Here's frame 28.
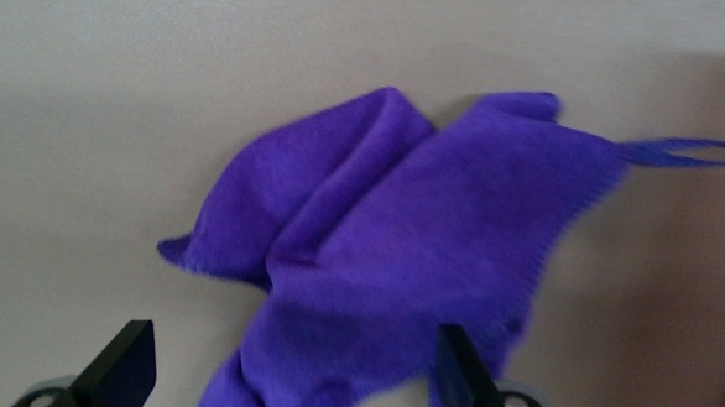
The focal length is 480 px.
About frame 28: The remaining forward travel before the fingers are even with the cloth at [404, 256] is 24mm.
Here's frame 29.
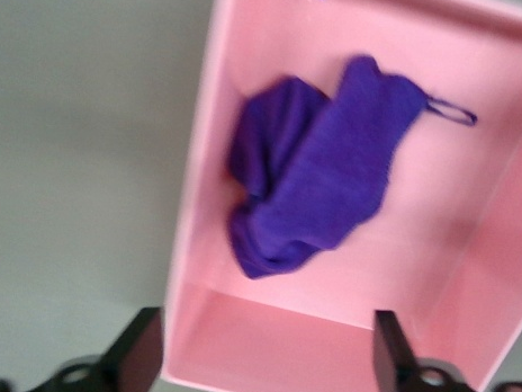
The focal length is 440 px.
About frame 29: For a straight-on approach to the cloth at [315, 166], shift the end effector 23mm right and 43mm up.
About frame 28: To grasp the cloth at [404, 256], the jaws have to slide right.
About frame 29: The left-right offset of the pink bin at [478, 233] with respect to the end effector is 168mm right.
